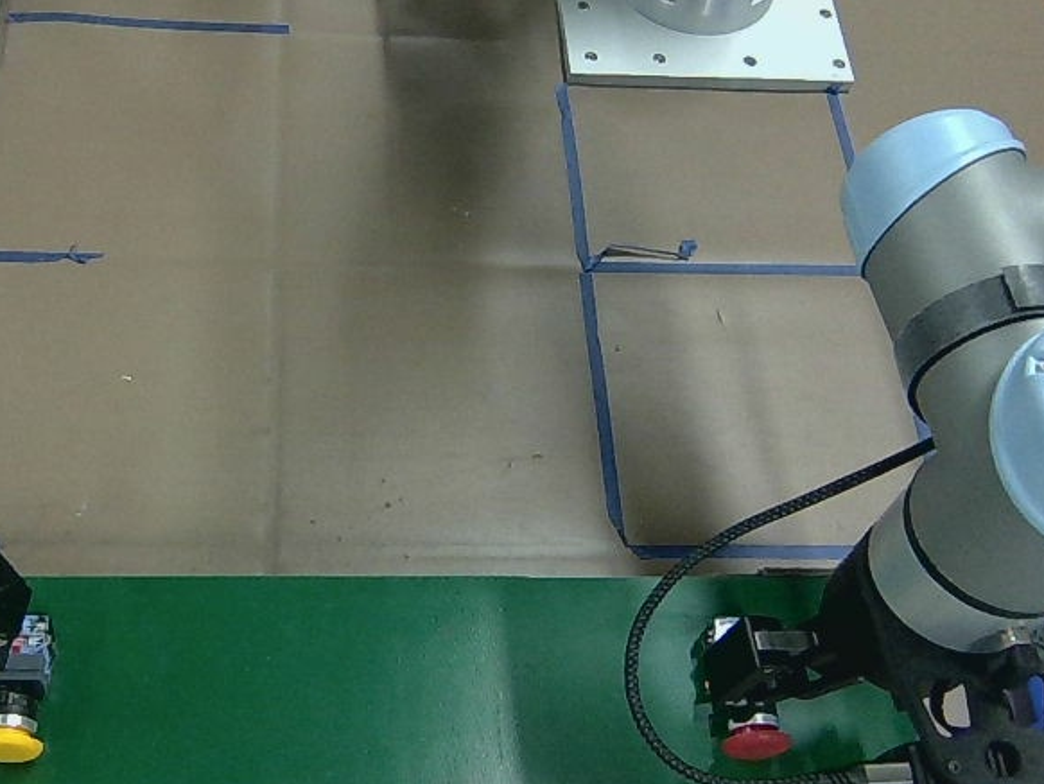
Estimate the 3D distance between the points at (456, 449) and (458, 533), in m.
0.066
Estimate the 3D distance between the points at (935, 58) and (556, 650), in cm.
68.9
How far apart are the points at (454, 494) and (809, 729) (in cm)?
27.6
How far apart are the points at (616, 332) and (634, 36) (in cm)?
29.4
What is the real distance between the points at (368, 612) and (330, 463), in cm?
15.3
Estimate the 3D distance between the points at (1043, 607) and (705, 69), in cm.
70.0
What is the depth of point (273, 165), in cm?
102.1
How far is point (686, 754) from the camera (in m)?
0.731
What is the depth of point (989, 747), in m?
0.516
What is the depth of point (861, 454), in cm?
90.6
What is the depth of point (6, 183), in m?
0.995
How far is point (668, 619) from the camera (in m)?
0.774
